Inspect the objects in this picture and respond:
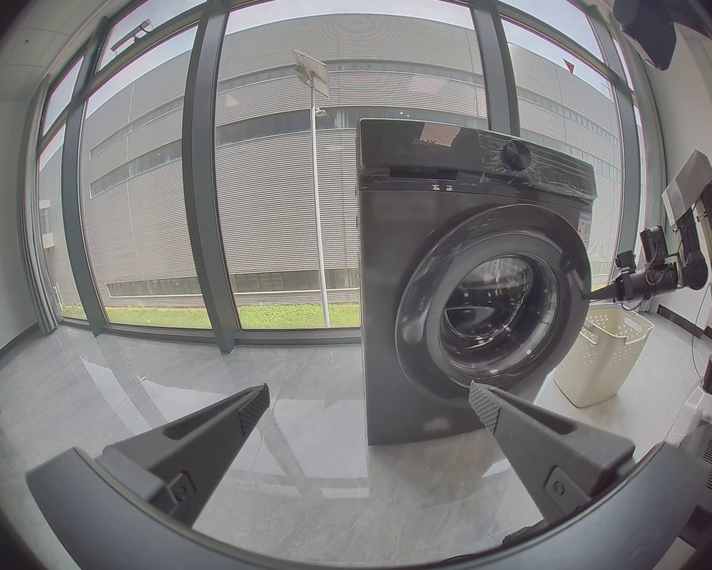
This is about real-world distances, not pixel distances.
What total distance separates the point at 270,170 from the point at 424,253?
35.16 inches

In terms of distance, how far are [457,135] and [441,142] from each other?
0.116ft

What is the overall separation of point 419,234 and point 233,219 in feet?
3.232

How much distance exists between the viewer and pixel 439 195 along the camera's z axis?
1.077 ft

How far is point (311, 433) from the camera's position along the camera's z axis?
2.065ft

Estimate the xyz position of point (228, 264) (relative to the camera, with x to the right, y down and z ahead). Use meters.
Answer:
(-0.683, -0.106, 1.045)

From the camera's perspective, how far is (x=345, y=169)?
0.903m

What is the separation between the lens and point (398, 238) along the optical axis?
1.167 ft

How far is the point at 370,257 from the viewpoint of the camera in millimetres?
367

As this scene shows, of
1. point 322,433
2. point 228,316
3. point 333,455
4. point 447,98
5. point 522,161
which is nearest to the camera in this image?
point 522,161

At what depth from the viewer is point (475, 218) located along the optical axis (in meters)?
0.343

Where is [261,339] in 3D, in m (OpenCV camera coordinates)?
(-0.523, 0.301, 1.110)

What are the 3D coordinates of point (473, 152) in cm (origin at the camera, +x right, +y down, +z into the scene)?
(20.0, -22.7, 29.8)

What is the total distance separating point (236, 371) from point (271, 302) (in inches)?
15.68

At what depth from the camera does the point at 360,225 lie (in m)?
0.352

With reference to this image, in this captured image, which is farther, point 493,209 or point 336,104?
point 336,104

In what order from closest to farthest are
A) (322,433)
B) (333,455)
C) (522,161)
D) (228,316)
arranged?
1. (522,161)
2. (333,455)
3. (322,433)
4. (228,316)

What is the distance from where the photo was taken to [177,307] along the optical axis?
3.668ft

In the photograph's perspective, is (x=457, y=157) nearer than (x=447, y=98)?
Yes

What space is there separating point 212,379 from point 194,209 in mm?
784

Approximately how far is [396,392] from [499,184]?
494 mm

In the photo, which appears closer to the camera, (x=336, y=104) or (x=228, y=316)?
(x=336, y=104)

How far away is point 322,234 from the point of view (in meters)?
1.006
